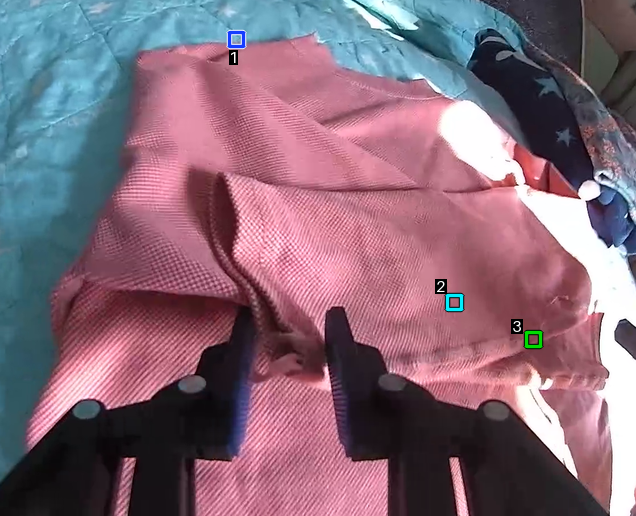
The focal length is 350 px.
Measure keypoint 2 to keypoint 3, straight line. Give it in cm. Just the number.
7
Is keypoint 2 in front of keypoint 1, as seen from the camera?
yep
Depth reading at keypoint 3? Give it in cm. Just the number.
18
